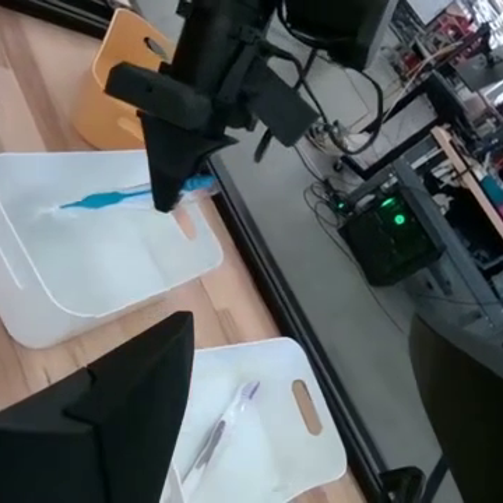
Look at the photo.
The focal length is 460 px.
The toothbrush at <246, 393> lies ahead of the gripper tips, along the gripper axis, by 12 inches.
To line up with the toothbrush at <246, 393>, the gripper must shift left.
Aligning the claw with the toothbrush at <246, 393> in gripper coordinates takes 1 inch left and 10 inches down.
